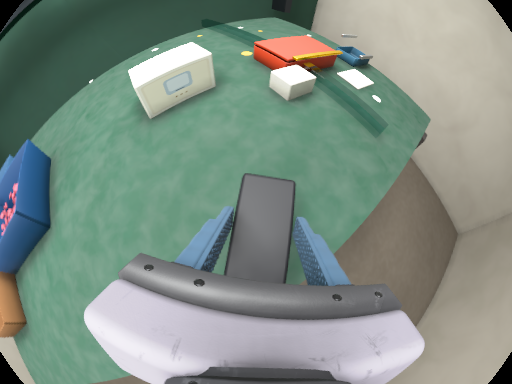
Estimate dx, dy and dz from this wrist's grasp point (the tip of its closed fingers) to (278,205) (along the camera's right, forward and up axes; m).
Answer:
(0.018, 0.011, 0.018)

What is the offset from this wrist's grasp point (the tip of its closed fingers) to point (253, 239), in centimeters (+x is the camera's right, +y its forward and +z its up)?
(-1.2, -0.6, -2.0)

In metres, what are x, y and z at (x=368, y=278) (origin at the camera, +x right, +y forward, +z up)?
(0.710, 0.903, -0.546)

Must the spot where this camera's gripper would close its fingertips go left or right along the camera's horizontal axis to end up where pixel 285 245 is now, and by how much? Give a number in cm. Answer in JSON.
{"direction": "right", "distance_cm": 2.4}

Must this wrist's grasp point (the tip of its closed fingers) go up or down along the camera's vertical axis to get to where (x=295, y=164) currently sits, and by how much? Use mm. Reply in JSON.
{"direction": "up", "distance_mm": 83}

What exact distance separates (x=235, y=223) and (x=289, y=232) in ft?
0.208

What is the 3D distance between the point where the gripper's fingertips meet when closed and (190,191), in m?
0.147

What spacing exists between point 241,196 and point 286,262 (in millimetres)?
94

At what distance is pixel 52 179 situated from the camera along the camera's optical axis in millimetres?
279

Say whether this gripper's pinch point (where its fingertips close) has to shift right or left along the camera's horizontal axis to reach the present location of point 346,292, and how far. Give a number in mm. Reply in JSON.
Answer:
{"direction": "right", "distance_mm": 32}

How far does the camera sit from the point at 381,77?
50.7 centimetres

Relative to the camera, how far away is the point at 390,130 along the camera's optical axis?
14.89 inches

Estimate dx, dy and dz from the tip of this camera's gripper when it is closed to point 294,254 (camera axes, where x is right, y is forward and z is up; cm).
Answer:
(4.8, 5.1, -6.0)

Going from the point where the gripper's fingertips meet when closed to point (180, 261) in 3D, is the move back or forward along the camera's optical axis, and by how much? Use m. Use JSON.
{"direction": "back", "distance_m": 0.115}

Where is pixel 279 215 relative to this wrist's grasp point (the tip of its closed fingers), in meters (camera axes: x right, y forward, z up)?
(0.019, 0.007, 0.006)

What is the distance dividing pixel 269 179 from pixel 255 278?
4.76 inches

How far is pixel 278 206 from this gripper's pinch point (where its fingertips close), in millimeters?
27

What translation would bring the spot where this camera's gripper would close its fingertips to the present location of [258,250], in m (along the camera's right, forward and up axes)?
(-0.006, -0.010, -0.031)

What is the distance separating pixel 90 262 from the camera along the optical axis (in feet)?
0.730

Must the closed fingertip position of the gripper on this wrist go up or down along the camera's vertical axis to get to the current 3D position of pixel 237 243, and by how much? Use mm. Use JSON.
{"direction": "down", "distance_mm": 24}
